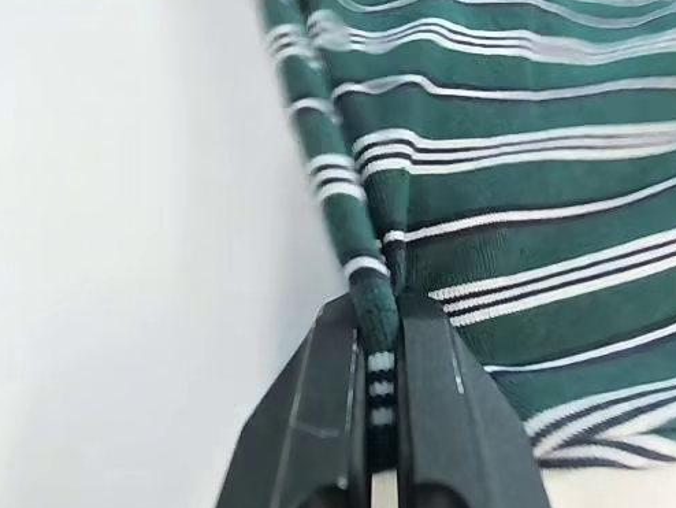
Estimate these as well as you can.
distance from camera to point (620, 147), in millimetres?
121 mm
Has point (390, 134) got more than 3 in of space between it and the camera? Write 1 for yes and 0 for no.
1
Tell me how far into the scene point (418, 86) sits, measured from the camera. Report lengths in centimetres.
11.5 cm
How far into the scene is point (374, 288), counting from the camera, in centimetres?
7.6 cm
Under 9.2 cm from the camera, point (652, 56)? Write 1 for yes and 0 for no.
0
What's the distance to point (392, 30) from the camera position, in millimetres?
125 mm
